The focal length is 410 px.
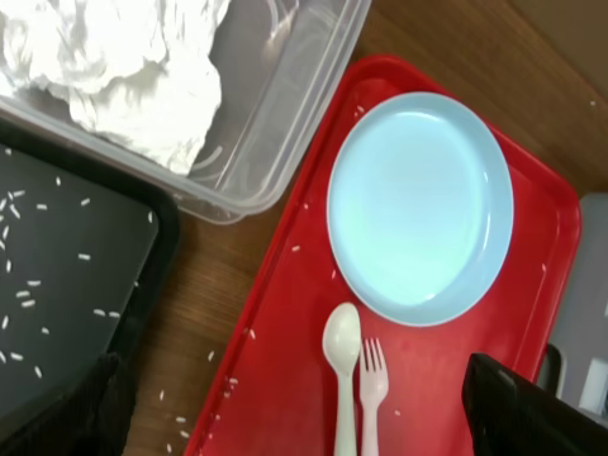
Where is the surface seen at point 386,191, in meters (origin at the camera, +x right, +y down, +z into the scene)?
(0.067, -0.029, 0.333)

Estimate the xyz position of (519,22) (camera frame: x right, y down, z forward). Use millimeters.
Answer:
(207, -197, 393)

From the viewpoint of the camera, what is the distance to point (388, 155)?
13.08 inches

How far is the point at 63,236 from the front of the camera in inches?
9.63

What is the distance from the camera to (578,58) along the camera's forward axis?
41.7 cm

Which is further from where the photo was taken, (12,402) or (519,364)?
(519,364)

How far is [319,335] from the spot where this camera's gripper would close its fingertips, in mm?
223

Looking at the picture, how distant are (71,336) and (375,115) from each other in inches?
10.22

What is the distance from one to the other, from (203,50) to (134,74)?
46 millimetres

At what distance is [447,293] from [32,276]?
307 millimetres

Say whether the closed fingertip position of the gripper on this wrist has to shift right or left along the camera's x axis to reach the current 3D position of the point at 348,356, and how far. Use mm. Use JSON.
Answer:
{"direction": "right", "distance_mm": 36}

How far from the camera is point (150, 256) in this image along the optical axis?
265mm

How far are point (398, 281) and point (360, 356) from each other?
0.068 m

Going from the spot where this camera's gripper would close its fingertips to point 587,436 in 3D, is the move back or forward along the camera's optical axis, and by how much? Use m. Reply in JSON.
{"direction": "back", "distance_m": 0.036}

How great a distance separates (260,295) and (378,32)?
0.229 meters

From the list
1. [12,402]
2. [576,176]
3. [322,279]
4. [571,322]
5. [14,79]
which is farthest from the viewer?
[576,176]

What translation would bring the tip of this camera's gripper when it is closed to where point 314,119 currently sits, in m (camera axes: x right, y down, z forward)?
(0.007, -0.085, 0.100)

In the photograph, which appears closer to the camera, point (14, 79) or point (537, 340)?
point (14, 79)

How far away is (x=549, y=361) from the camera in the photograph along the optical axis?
39.5cm

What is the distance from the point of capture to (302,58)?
0.295 m

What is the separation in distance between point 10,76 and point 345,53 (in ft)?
0.570

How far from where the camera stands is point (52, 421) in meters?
0.066

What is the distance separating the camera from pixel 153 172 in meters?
0.170

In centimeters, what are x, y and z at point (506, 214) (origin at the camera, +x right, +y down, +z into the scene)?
(17.8, -1.2, 36.3)

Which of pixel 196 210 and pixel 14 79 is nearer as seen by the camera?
pixel 14 79

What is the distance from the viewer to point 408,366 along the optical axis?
0.347m

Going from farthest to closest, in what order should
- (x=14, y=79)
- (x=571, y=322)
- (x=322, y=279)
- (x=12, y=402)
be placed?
(x=571, y=322) > (x=322, y=279) > (x=12, y=402) > (x=14, y=79)
